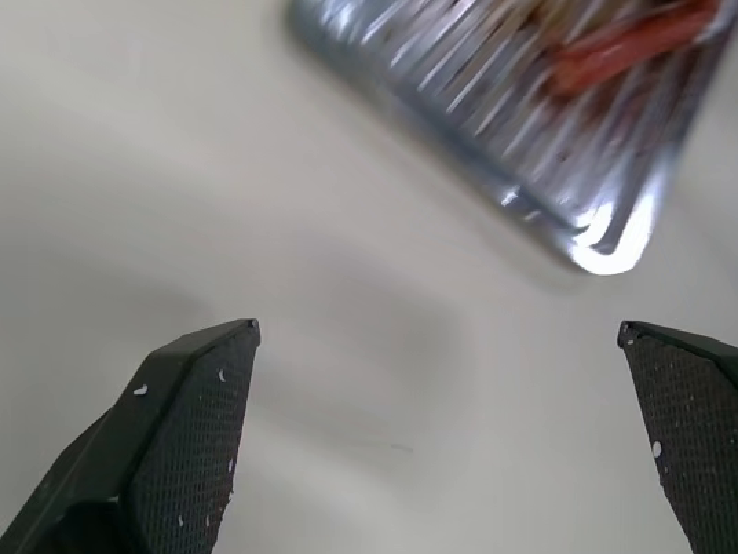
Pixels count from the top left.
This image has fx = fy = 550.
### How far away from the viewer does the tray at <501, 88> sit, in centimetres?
19.5

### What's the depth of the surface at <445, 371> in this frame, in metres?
0.149

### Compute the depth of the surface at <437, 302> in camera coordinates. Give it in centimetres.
15.7

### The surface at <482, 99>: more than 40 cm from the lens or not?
Nope

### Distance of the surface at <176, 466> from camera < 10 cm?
Yep

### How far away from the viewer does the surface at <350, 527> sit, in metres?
0.119

